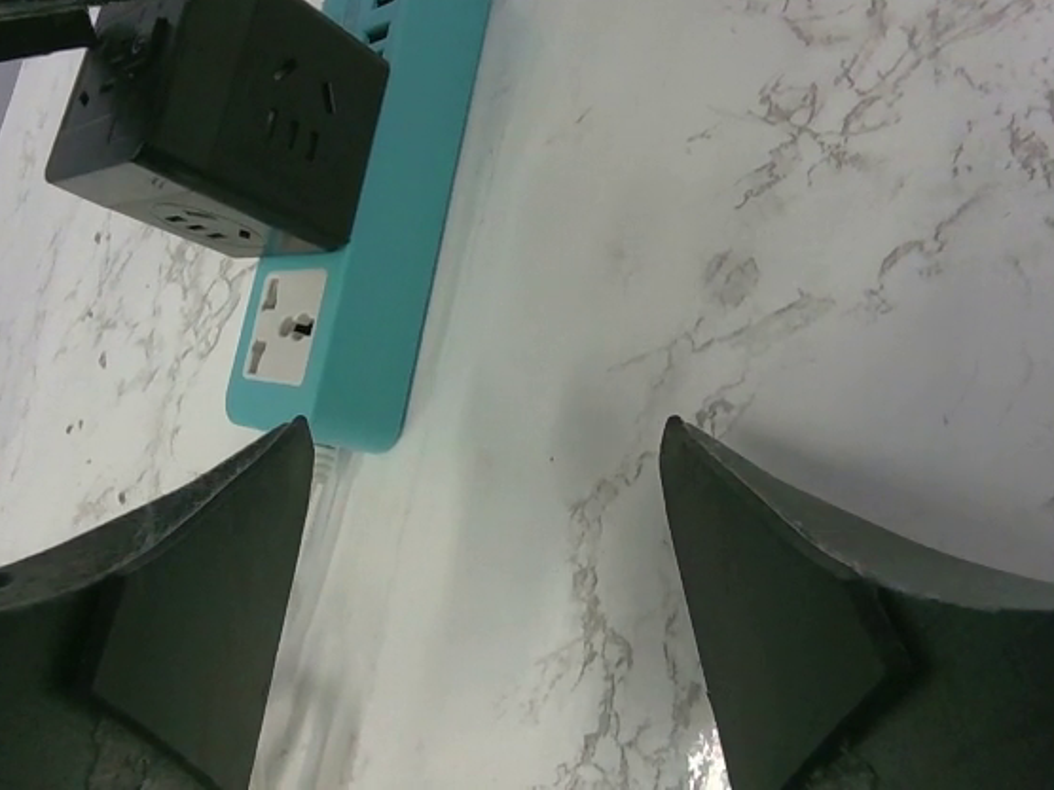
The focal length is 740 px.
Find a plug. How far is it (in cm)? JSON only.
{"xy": [222, 112], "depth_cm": 17.1}
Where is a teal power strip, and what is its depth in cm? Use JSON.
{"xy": [344, 307], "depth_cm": 20.1}
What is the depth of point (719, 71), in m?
0.18
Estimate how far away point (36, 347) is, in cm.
43.6
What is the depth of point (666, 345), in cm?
17.0
